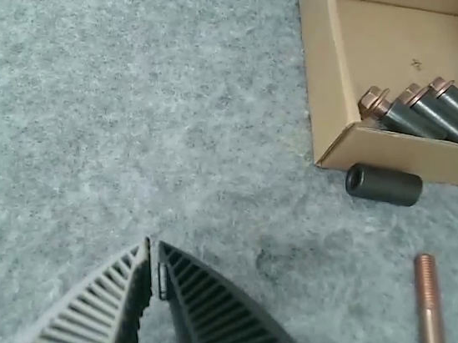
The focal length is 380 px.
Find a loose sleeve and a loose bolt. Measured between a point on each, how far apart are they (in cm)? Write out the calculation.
Loose sleeve: at (382, 184), depth ≈ 19.1 cm
Loose bolt: at (429, 317), depth ≈ 16.8 cm
Gap across the image ≈ 6.1 cm
Depth gap = 19.1 − 16.8 = 2.3 cm
Straight-line distance = √(gap across the image² + depth gap²) = √(6.1² + 2.3²) = 6.5 cm
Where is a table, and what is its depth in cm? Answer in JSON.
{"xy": [53, 99], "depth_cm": 20.6}
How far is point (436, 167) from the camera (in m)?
0.194
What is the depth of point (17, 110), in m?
0.200
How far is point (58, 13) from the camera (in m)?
0.236
